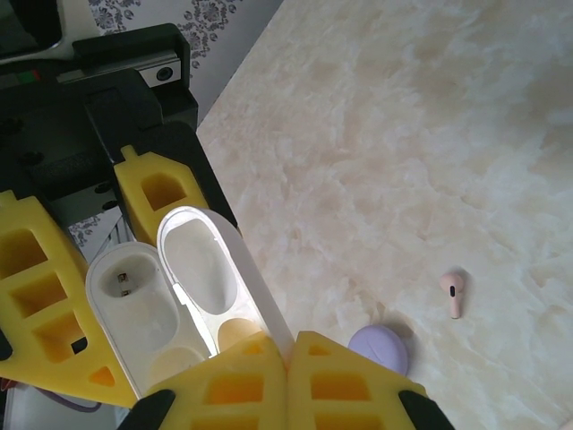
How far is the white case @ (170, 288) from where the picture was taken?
0.101 m

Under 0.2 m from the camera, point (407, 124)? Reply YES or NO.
NO

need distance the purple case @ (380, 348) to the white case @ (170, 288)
0.212 m

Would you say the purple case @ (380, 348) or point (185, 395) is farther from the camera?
the purple case @ (380, 348)

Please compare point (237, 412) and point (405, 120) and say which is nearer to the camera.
point (237, 412)

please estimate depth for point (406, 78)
0.364 m

